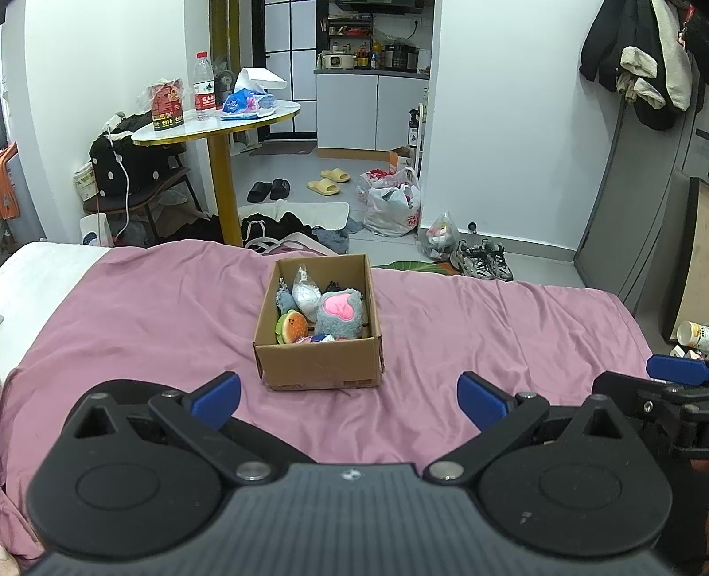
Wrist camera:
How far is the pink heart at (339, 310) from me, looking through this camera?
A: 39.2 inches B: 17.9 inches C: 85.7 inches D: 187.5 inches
B

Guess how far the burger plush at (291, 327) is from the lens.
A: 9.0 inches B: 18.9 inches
B

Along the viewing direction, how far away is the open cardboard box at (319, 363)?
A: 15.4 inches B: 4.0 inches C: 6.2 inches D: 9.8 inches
A

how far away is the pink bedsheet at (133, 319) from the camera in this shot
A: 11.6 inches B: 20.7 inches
B

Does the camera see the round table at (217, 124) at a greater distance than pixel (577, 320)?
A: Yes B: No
A

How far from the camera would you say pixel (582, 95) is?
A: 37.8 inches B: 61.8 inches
A

